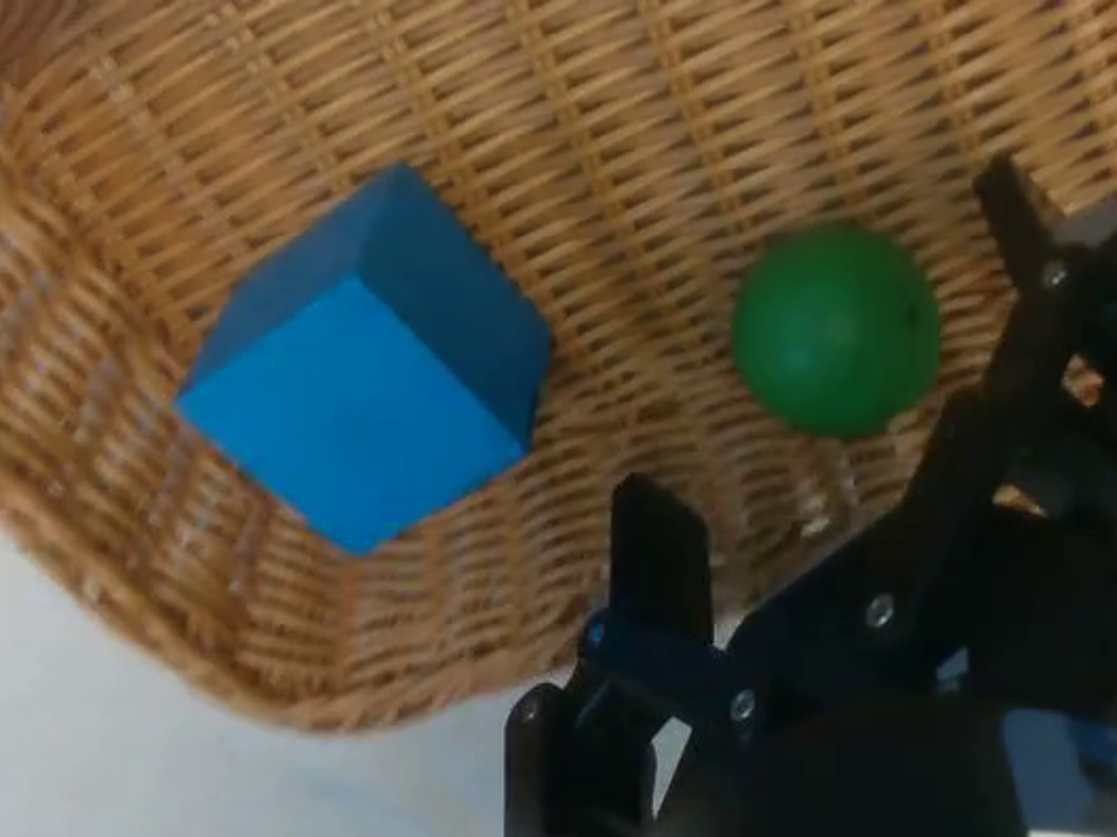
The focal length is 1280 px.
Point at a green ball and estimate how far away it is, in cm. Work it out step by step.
Location: (833, 315)
Edges: (836, 224), (836, 435)
Size in the image = 435 - 224 = 211 px
Actual size ≈ 4.3 cm
Distance = focal length · actual size / size in the image = 1280 · 4.3 / 211 = 26.1 cm
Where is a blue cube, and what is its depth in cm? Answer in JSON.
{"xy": [369, 370], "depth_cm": 24.3}
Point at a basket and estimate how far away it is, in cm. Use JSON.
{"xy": [622, 146], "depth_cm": 26.8}
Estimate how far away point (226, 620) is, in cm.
31.0
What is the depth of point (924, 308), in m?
0.257
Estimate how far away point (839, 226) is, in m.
0.265
